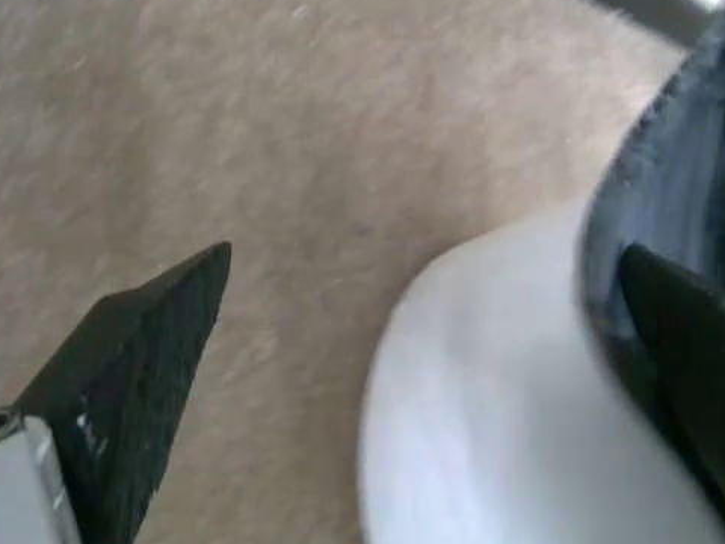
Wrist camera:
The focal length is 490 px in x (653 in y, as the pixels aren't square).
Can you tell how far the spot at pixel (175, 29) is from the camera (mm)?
259 mm
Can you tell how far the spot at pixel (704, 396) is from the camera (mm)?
95 mm
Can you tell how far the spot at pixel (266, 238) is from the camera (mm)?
275 mm
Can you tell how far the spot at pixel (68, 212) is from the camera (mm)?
225 mm
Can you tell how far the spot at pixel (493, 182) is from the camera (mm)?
380 mm
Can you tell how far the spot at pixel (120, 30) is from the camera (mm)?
243 mm
